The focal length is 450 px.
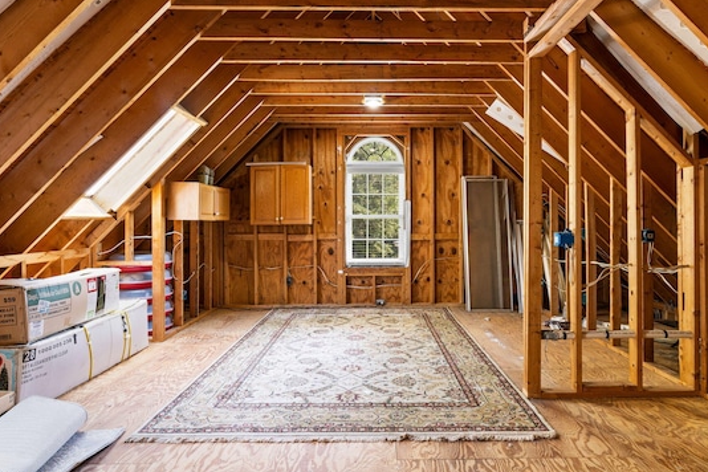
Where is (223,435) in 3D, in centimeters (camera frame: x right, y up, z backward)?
(-70, -107, -249)

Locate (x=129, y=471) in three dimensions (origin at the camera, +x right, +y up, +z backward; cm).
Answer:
(-104, -109, -219)

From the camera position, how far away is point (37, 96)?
2.46m

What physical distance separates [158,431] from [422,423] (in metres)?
1.45

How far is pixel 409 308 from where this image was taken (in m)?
6.06

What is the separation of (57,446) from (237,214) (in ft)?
14.3

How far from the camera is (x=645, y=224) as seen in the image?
355 cm

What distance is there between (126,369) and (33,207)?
1401mm

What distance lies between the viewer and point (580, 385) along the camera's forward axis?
291 cm

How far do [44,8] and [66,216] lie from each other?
2.26 meters

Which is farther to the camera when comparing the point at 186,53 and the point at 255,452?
the point at 186,53

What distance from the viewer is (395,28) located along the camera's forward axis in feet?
10.9

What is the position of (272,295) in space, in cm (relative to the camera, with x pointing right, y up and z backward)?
(-113, -82, -641)

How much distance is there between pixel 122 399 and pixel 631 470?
295 centimetres

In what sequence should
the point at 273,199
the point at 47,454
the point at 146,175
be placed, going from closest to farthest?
the point at 47,454
the point at 146,175
the point at 273,199

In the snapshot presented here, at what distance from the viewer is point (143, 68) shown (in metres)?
2.95

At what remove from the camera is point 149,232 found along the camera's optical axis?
564 cm

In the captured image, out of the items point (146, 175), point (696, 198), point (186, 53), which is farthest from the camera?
point (146, 175)

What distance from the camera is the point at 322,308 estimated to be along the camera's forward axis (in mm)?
6142

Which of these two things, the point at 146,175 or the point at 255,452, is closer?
the point at 255,452

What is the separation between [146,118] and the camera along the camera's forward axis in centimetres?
338

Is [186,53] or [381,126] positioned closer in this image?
[186,53]

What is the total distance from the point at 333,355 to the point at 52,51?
9.40 feet
